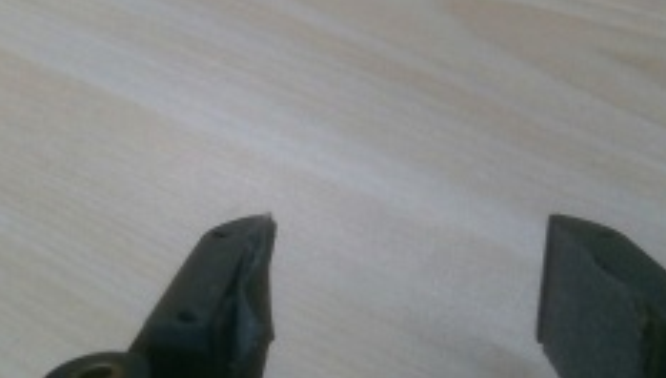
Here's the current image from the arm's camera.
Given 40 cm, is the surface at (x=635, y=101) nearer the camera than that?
Yes.
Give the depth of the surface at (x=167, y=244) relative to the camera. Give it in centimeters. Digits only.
16.5
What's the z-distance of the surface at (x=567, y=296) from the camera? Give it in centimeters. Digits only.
9.4
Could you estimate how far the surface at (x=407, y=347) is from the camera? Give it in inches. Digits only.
5.6
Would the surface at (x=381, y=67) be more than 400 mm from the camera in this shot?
No.
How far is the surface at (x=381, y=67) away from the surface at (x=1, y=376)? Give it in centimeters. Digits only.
12.9
